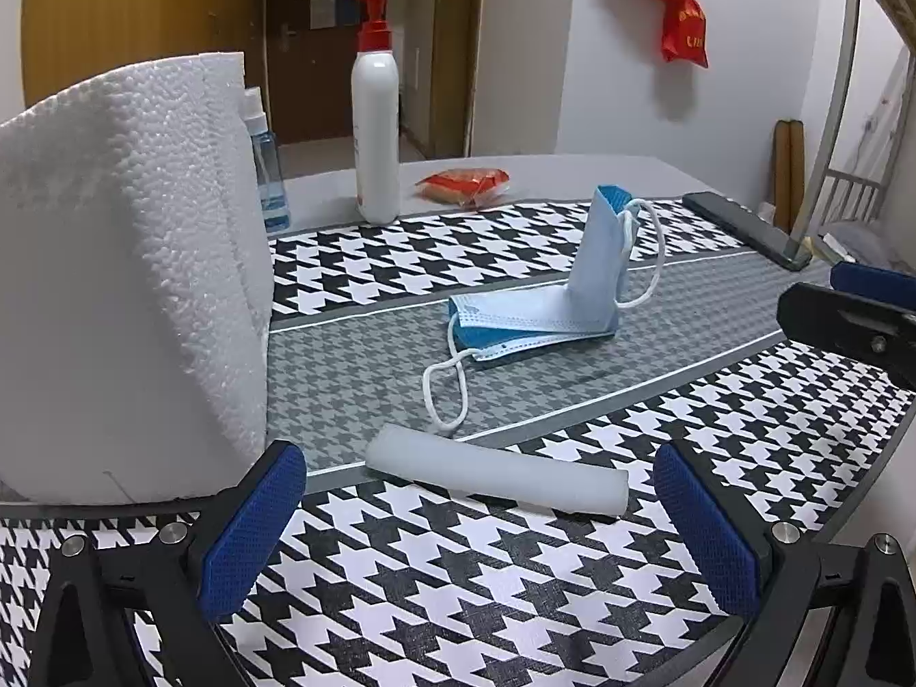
**If you measured from the camera, would the mask or the spray bottle near (374, 83) be closer?**
mask

**how wide would u say the white foam roll near (571, 487) is
Measure in m.**
0.020

**What's the camera's distance to the big white foam block near (119, 280) (m)?**
0.081

